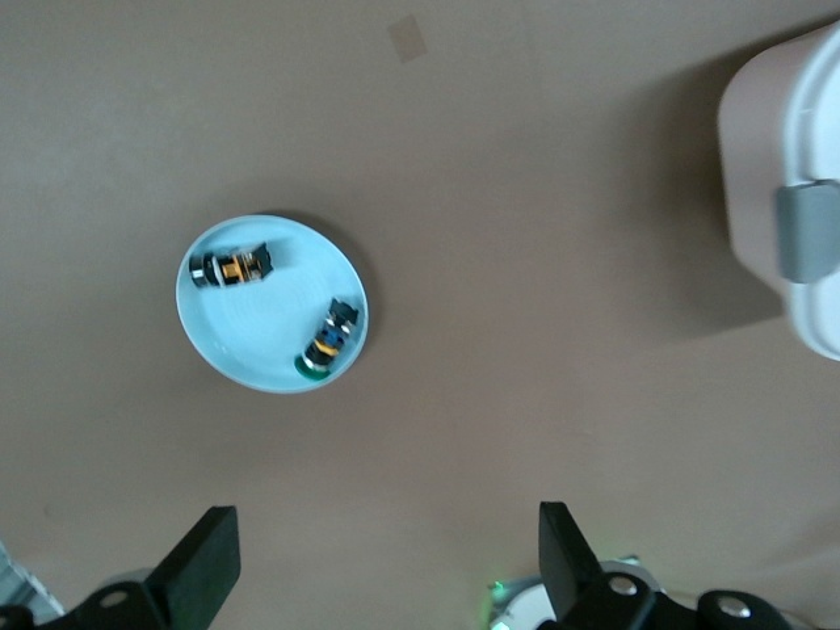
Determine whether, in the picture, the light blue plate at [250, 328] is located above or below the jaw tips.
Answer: above
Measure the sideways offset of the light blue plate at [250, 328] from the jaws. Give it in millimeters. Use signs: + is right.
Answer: -169
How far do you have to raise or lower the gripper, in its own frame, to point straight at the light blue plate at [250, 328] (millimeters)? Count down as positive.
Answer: -22
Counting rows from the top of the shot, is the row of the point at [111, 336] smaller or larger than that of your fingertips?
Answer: smaller
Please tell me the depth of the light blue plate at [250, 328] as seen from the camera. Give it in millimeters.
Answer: 522
